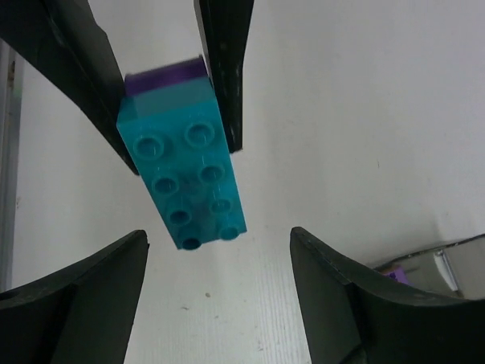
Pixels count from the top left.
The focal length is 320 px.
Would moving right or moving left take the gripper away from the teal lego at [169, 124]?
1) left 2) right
2
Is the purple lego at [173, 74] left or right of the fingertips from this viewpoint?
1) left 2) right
1
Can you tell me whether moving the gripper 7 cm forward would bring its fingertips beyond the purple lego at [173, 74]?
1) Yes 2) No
1
